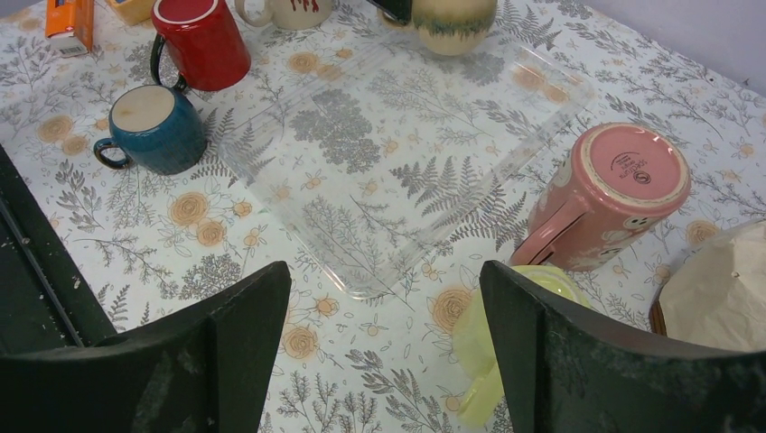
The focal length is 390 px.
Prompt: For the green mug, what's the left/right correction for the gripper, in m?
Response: Right 0.06 m.

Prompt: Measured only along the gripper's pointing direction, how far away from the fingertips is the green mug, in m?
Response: 0.03 m.

